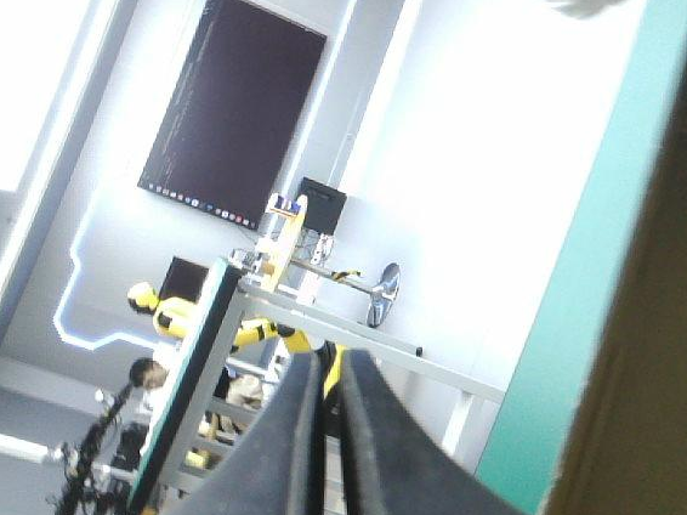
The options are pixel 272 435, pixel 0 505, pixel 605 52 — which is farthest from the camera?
pixel 0 505

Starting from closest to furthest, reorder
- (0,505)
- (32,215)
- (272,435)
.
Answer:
(272,435) < (0,505) < (32,215)

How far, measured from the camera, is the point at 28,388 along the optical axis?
5.173 metres

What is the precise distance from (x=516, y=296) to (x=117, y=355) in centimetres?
421.0

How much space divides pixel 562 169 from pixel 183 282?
3753 mm

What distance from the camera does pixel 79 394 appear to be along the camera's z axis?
5229mm

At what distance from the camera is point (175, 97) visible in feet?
16.942

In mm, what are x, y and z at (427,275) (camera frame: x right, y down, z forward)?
(403, 84, 2893)

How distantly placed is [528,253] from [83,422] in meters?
4.265

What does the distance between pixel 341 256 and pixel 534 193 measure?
2.704 meters

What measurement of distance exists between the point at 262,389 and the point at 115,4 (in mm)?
3382

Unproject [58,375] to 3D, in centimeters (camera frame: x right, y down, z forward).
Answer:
(-248.0, 103.1, 522.7)

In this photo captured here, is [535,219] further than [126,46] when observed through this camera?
No

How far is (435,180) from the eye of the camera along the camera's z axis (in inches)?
126.58

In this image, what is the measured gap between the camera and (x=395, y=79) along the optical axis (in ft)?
16.184

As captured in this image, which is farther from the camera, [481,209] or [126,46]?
[126,46]

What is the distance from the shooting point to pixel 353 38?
5194 mm

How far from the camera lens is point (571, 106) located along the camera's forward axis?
82.84 inches

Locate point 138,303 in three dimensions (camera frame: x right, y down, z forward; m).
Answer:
(-1.152, 0.256, 3.364)

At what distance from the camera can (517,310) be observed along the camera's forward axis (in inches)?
79.56

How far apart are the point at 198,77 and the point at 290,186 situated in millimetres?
1240

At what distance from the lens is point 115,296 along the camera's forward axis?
17.301 feet

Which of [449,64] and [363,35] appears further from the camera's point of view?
[363,35]
